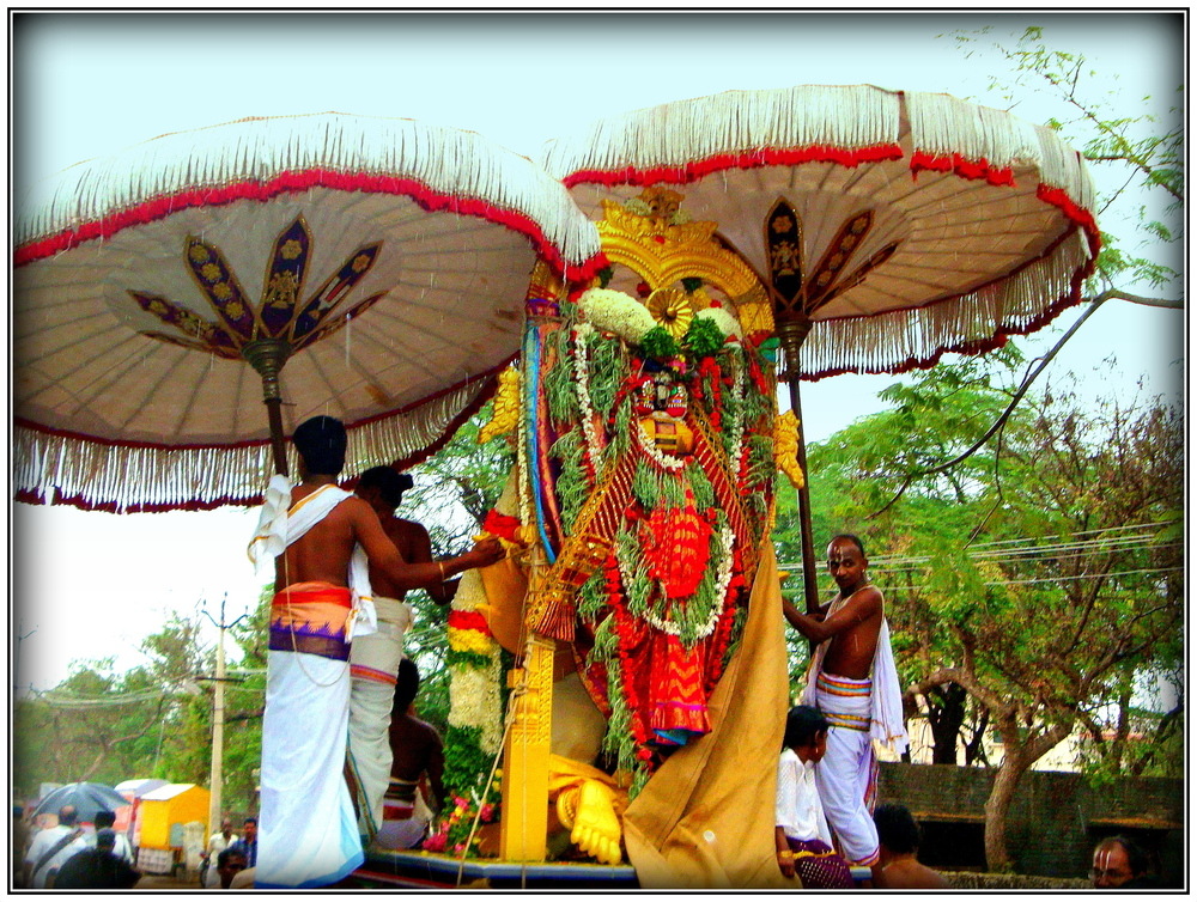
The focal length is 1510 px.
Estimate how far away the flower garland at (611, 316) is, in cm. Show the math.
Endpoints: (579, 297), (654, 328)
Real size ≈ 36.2 cm
Size in pixels = √((654 − 579)² + (328 − 297)²) = 81 px
Distance from the camera = focal length × real size ÷ size in pixels = 1510 × 36.2 ÷ 81 = 674.8 cm
